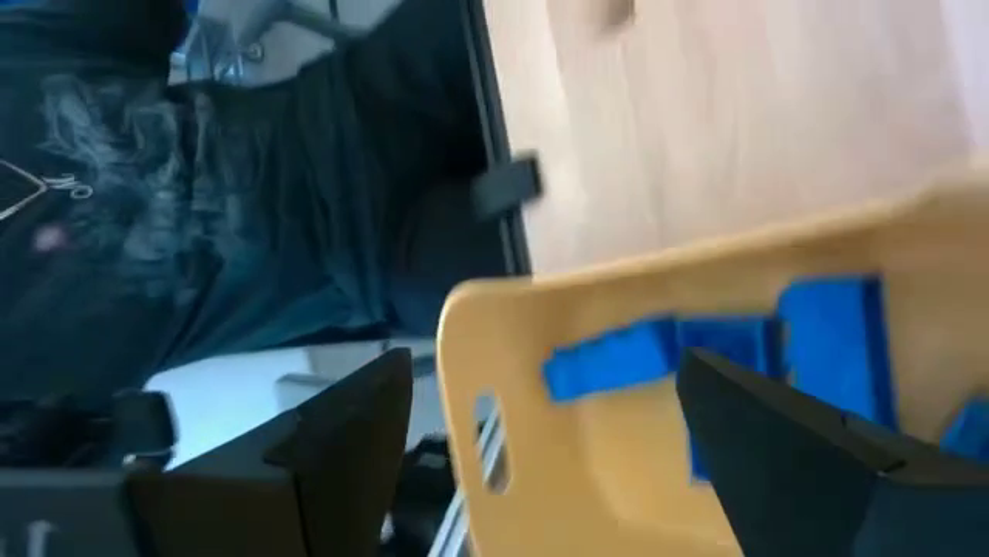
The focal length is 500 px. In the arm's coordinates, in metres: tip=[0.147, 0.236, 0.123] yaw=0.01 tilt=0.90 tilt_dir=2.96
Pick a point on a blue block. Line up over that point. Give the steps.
Blue block: pixel (832, 311)
Where the gripper would land: (777, 289)
Error right in the image: about 0.024 m
Error up in the image: about 0.000 m
Image right, in the arm's axes = (cos(yaw), sin(yaw)) = (cos(0.01), sin(0.01)) = (1.000, 0.010)
Image up, in the arm's axes = (-sin(yaw), cos(yaw)) = (-0.010, 1.000)
Move = error right * image right + error up * image up = 0.024 * (1.000, 0.010) + 0.000 * (-0.010, 1.000) = (0.024, 0.000) m
Target = tip + move = (0.147, 0.236) + (0.024, 0.000) = (0.171, 0.236) m
Distance to move = sqrt(0.024^2 + 0.000^2) = 0.024 m
Lined up before moving (within 0.02 m)? 0.024 >= 0.02, so no
